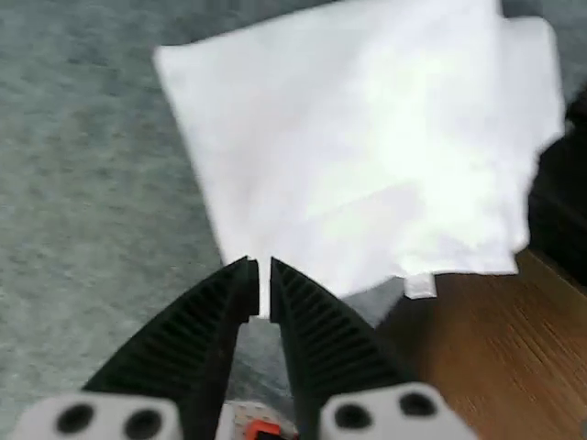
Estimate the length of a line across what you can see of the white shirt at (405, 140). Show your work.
Real size ≈ 18.5 cm
Opposite edges: (196, 178), (563, 113)
Apparent size = √((563 − 196)² + (178 − 113)²) = 373 px
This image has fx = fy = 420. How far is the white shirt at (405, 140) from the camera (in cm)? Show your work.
Distance = focal length × real size ÷ apparent size = 420 × 18.5 ÷ 373 = 20.8 cm
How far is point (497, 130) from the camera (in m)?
0.200
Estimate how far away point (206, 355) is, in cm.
9.2
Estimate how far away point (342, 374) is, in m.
0.087
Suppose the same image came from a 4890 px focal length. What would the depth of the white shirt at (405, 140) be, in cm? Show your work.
Distance = focal length × real size ÷ apparent size = 4890 × 18.5 ÷ 373 = 242.5 cm
